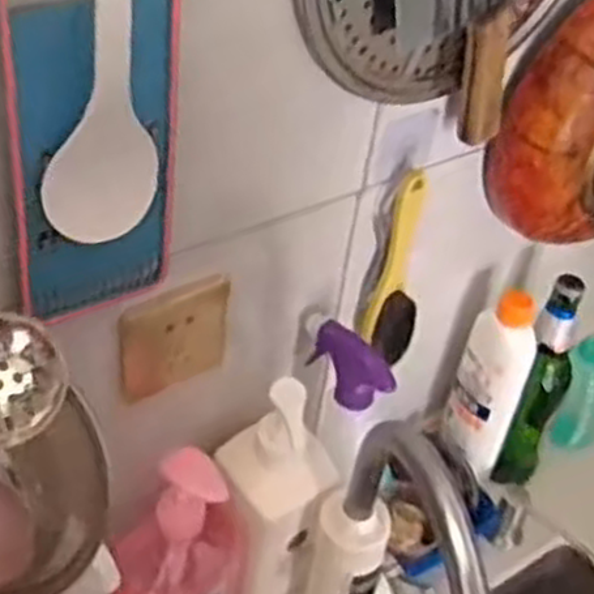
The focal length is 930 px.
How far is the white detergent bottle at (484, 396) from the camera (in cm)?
90.3
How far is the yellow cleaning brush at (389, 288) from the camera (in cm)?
76.0
